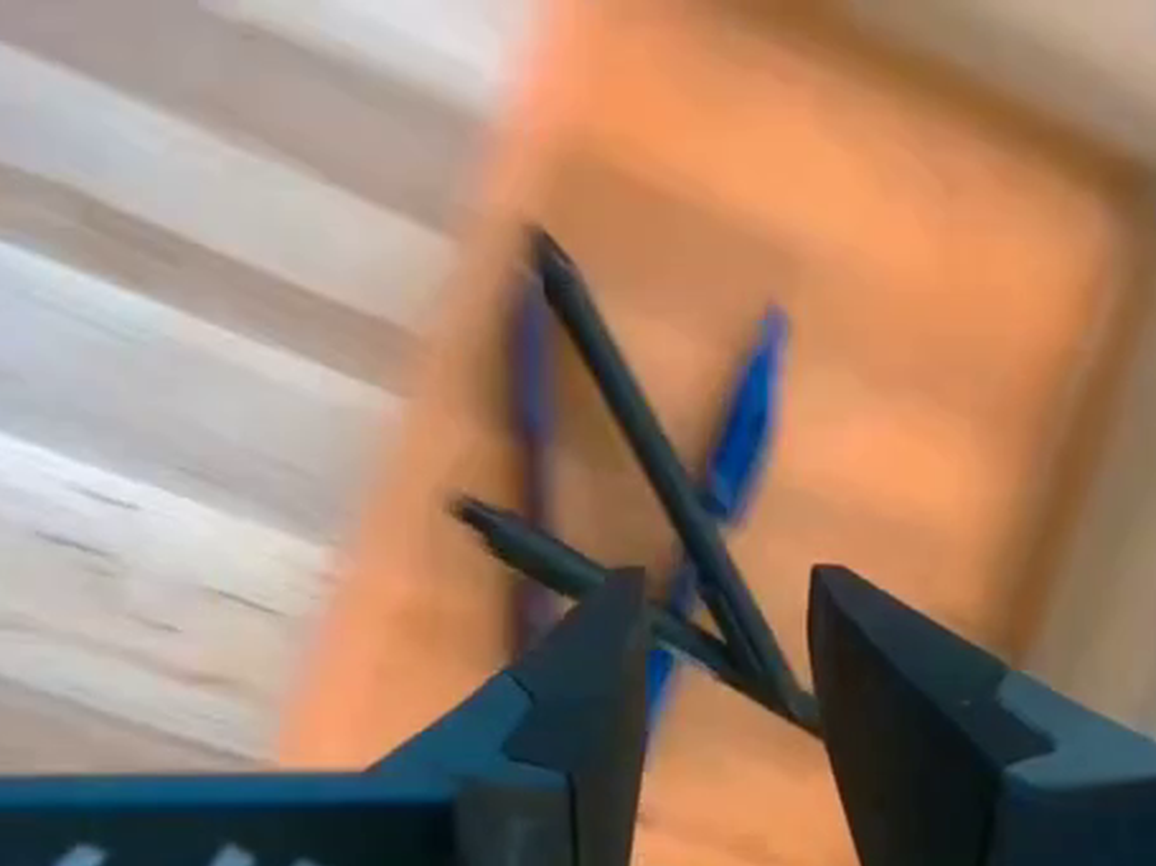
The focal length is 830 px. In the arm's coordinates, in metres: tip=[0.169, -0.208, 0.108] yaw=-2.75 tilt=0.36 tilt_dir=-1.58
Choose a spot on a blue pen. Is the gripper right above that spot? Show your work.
Blue pen: at (732, 468)
Spot straight below the gripper: (635, 515)
Gap right in the image ≈ 0.026 m
Gap up in the image ≈ 0.013 m
Image right, in the arm's axes = (cos(yaw), sin(yaw)) = (cos(-2.75), sin(-2.75)) = (-0.924, -0.382)
Image up, in the arm's axes = (-sin(yaw), cos(yaw)) = (0.382, -0.924)
Move = gap right × image right + gap up × image up = 0.026 × (-0.924, -0.382) + 0.013 × (0.382, -0.924) = (-0.019, -0.022) m
Goal = tip + move = (0.169, -0.208) + (-0.019, -0.022) = (0.150, -0.230) m
Distance to move = √((-0.019)² + (-0.022)²) = 0.029 m
Lined up (within 0.02 m)? 0.029 ≥ 0.02, so no
